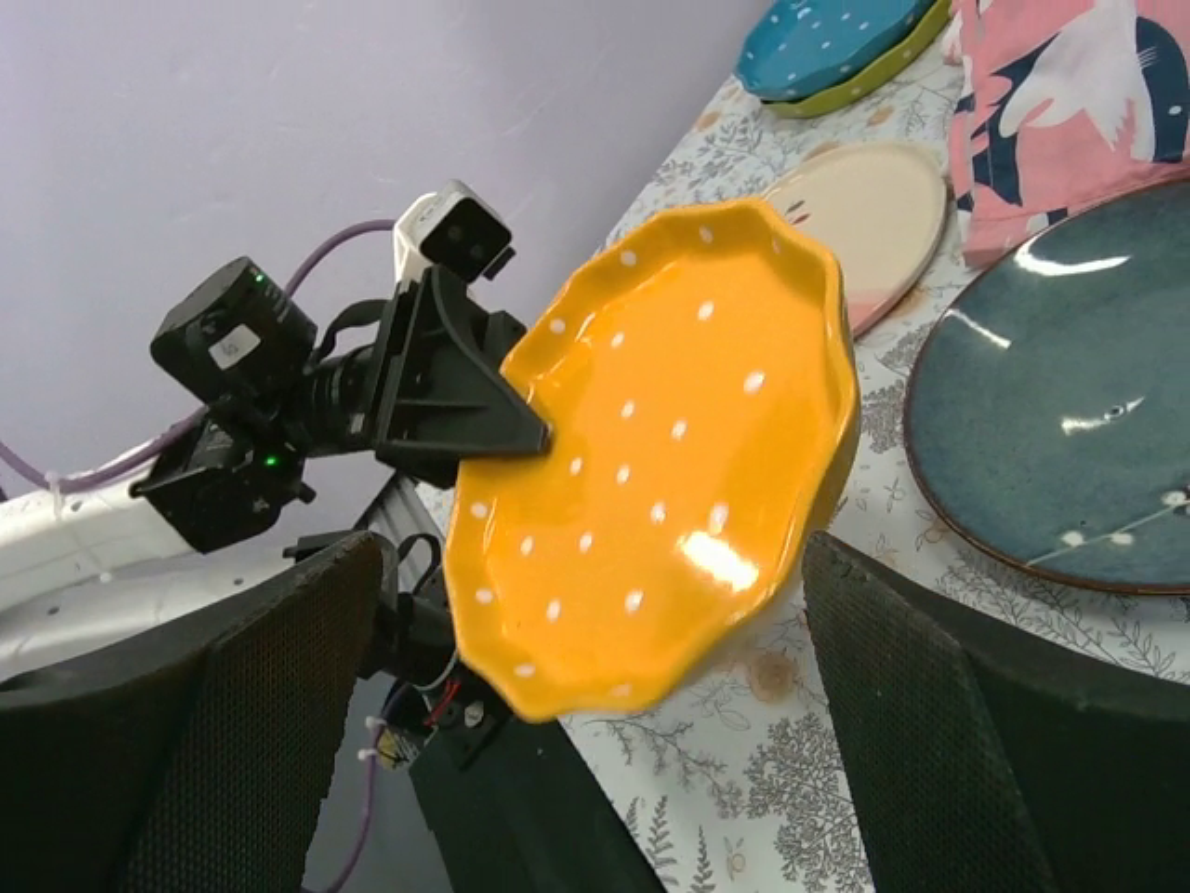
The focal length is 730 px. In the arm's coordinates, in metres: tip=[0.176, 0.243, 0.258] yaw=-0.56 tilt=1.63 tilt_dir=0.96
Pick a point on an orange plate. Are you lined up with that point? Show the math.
Orange plate: at (688, 371)
Spot straight below the gripper: (1015, 836)
Error right in the picture ≈ -0.007 m
Error up in the picture ≈ 0.118 m
Picture right, in the arm's axes = (cos(yaw), sin(yaw)) = (cos(-0.56), sin(-0.56)) = (0.847, -0.531)
Picture up, in the arm's axes = (-sin(yaw), cos(yaw)) = (0.531, 0.847)
Move = error right · picture right + error up · picture up = -0.007 · (0.847, -0.531) + 0.118 · (0.531, 0.847) = (0.057, 0.104) m
New position = tip + move = (0.176, 0.243) + (0.057, 0.104) = (0.233, 0.347) m
Length of the move = √(0.057² + 0.104²) = 0.119 m
Lined up (within 0.02 m)? 0.119 ≥ 0.02, so no
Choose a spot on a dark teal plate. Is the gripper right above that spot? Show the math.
Dark teal plate: at (1047, 408)
Spot straight below the gripper: (1015, 836)
Error right in the picture ≈ 0.086 m
Error up in the picture ≈ 0.170 m
Picture right, in the arm's axes = (cos(yaw), sin(yaw)) = (cos(-0.56), sin(-0.56)) = (0.847, -0.531)
Picture up, in the arm's axes = (-sin(yaw), cos(yaw)) = (0.531, 0.847)
Move = error right · picture right + error up · picture up = 0.086 · (0.847, -0.531) + 0.170 · (0.531, 0.847) = (0.163, 0.098) m
New position = tip + move = (0.176, 0.243) + (0.163, 0.098) = (0.339, 0.341) m
Length of the move = √(0.163² + 0.098²) = 0.190 m
Lined up (within 0.02 m)? 0.190 ≥ 0.02, so no
